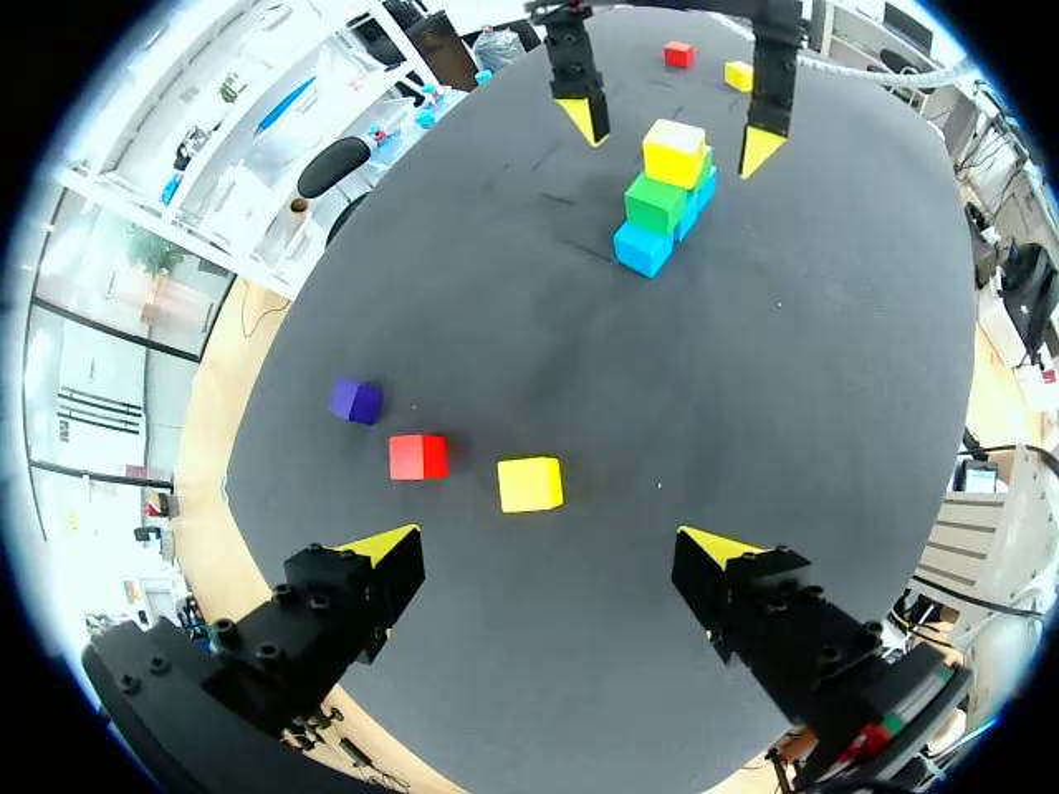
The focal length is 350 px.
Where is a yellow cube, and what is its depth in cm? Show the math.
Position in the image: (531, 480)
Opposite edges: (528, 459), (532, 510)
Apparent size = √((532 - 528)² + (510 - 459)²) = 51 px
Real size ≈ 2.9 cm
Distance from the camera = focal length · real size / apparent size = 350 · 2.9 / 51 = 19.9 cm
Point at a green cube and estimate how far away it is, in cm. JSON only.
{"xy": [652, 202], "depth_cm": 17.4}
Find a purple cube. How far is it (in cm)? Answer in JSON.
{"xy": [354, 401], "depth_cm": 24.5}
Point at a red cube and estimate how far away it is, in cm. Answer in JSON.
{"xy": [417, 455], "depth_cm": 21.8}
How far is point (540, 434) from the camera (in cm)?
22.8
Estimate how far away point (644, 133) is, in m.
0.251
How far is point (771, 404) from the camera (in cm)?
18.9
